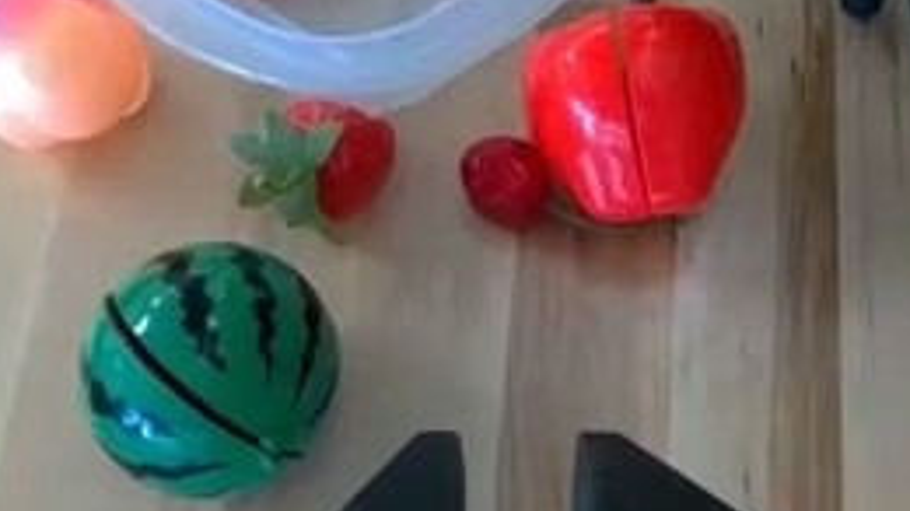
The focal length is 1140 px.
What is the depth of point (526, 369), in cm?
30.3
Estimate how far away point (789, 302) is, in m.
0.304
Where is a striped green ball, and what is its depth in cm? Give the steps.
Location: (211, 348)
Edges: (156, 483), (261, 254)
Size in pixels = √((261 - 156)² + (483 - 254)²) = 252 px
True size ≈ 5.8 cm
Depth = focal length × true size / size in pixels = 1140 × 5.8 / 252 = 26.2 cm
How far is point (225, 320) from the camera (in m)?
0.254
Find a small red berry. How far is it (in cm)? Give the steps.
Location: (502, 173)
Edges: (463, 183), (551, 183)
Size in pixels = 551 - 463 = 88 px
True size ≈ 2.4 cm
Depth = focal length × true size / size in pixels = 1140 × 2.4 / 88 = 31.1 cm
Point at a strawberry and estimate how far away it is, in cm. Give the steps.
Location: (323, 148)
Edges: (250, 168), (393, 168)
Size in pixels = 393 - 250 = 143 px
True size ≈ 3.9 cm
Depth = focal length × true size / size in pixels = 1140 × 3.9 / 143 = 31.1 cm
